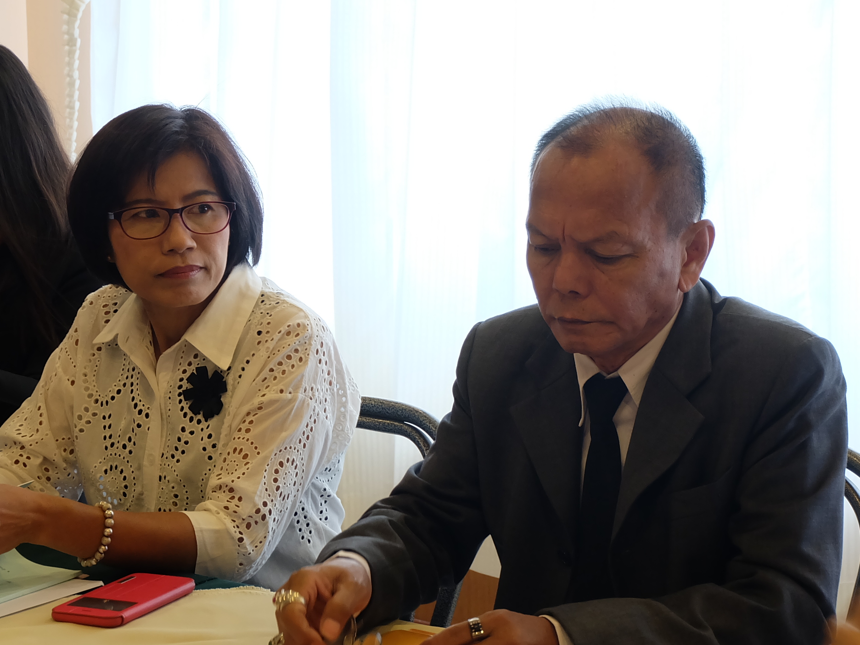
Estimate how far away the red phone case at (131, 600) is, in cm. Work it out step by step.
Edges: (52, 616), (194, 583)
Physical size ≈ 15.4 cm
Size in the image = √((194 − 52)² + (616 − 583)²) = 146 px
Focal length ≈ 2160 px
Depth = focal length × physical size ÷ size in the image = 2160 × 15.4 ÷ 146 = 227.8 cm
